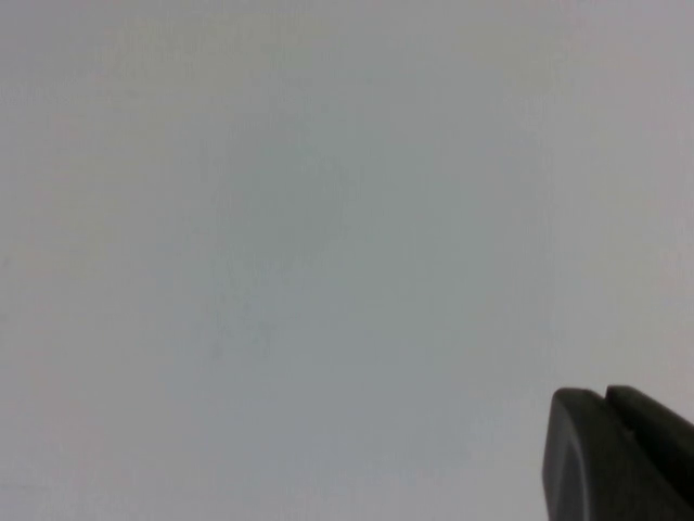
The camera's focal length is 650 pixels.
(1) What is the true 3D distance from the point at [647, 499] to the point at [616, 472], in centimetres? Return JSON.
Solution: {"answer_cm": 0.6}
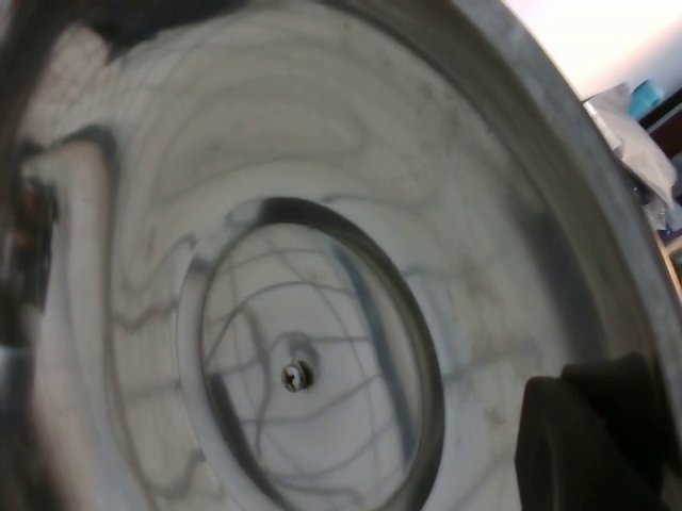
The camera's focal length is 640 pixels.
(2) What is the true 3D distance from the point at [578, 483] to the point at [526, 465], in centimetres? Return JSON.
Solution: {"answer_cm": 3.1}
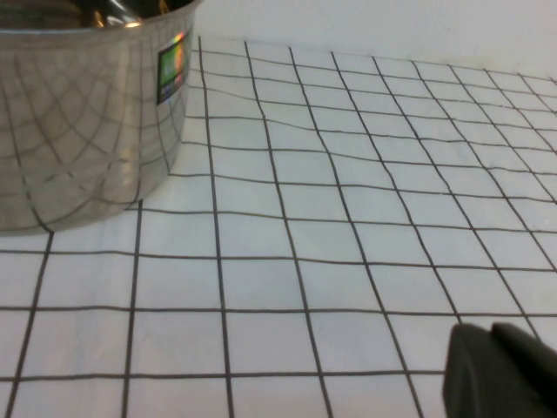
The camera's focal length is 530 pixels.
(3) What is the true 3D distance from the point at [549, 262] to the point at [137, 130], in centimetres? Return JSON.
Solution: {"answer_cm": 30.5}
